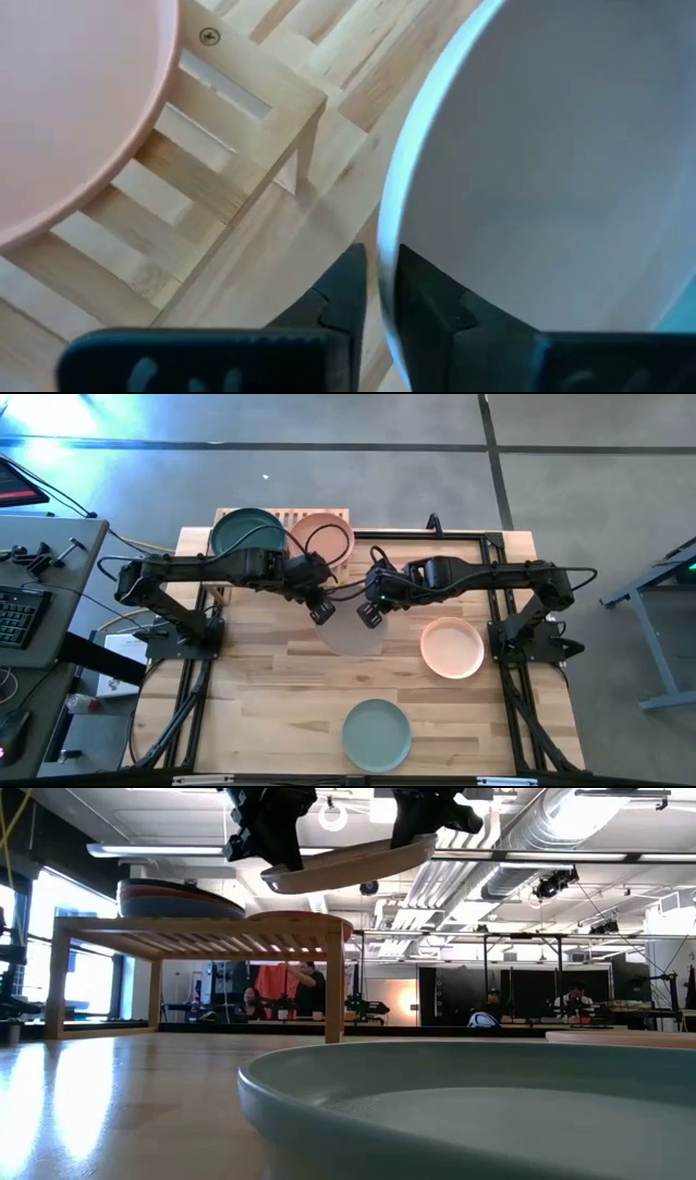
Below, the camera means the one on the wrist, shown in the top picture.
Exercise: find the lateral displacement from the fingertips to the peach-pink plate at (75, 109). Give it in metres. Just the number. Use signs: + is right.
-0.117
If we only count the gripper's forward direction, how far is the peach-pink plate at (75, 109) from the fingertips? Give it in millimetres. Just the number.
42
